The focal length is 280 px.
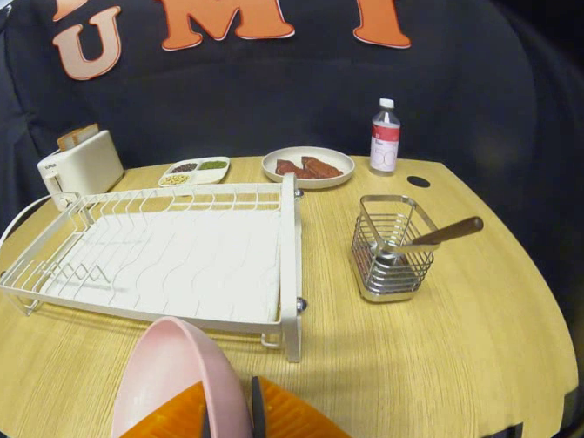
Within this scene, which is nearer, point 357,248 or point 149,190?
point 357,248

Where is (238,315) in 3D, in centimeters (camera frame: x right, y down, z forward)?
(-5.4, 11.4, 27.5)

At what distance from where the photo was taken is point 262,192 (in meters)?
0.41

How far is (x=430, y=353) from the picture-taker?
235 mm

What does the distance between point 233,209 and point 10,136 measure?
3.091ft

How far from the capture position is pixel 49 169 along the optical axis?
1.409 ft

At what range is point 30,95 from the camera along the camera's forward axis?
600mm

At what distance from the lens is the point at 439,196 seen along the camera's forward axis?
1.701ft

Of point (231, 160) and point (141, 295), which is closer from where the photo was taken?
point (141, 295)

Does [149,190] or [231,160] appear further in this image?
[231,160]

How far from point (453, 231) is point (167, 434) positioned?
0.24 metres

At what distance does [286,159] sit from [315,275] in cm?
40.5

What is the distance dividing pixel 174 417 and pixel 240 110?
2.541 feet

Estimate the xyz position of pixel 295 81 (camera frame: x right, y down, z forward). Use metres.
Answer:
(0.029, -0.412, 0.663)

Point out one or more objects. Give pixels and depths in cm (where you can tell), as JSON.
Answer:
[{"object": "plate", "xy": [165, 358]}, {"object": "table", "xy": [434, 376], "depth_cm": 21.1}, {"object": "wire basket", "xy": [387, 253]}, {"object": "rack", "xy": [164, 258], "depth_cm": 35.5}, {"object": "spoon", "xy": [434, 236], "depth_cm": 23.8}]

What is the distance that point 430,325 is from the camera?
0.868ft

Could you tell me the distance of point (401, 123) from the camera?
0.71 metres

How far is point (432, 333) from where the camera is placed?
25.4 cm
